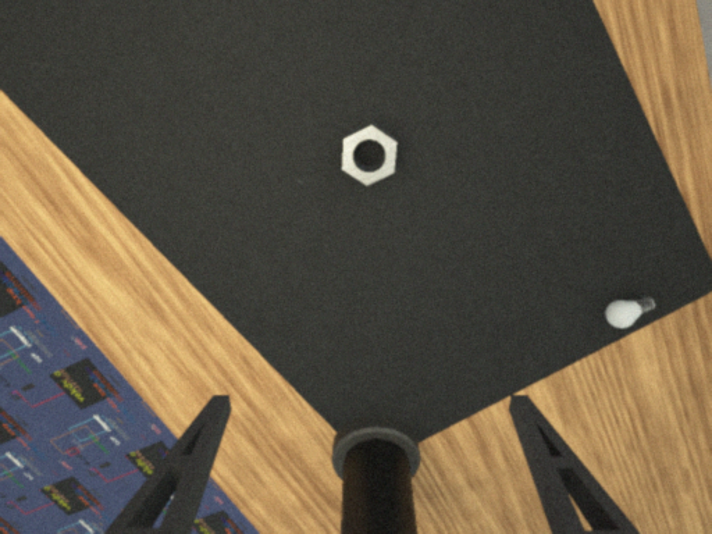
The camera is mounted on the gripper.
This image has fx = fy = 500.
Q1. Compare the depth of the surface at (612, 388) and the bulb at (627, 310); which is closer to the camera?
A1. The bulb at (627, 310)

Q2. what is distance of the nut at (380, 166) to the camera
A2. 0.373 m

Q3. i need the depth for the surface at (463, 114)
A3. 0.371 m

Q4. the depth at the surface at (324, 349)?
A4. 0.464 m

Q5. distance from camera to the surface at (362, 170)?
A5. 0.371 m

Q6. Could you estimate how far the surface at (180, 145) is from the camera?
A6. 0.382 m

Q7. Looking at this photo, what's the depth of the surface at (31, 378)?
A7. 1.564 m

